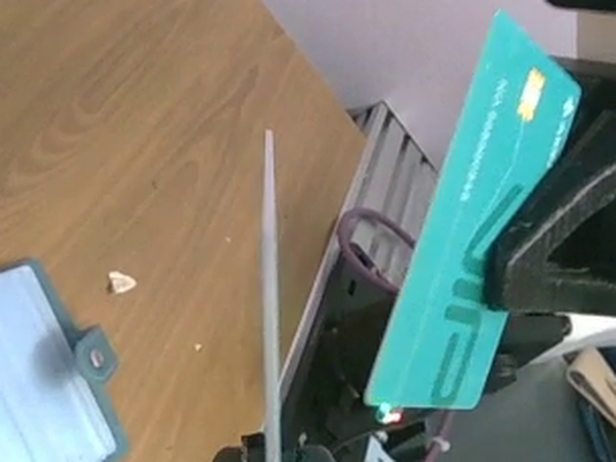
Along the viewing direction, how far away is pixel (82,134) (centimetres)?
43.9
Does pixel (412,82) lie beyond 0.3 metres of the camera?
Yes
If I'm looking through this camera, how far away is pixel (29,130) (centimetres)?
41.0
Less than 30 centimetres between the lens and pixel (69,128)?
No
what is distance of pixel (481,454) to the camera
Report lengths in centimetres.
66.2
